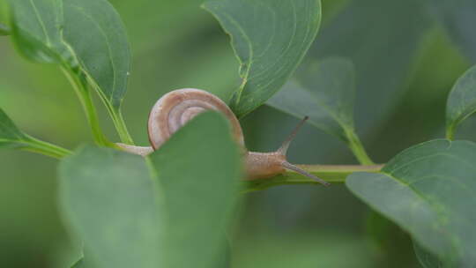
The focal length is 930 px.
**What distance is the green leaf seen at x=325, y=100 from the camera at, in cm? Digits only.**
17.6

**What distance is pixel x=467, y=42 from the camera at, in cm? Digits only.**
20.2

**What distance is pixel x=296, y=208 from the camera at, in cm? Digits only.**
21.8

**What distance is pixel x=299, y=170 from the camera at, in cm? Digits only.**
14.8

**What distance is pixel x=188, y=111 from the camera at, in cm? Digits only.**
14.7

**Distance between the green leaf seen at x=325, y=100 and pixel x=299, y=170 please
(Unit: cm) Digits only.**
3.2

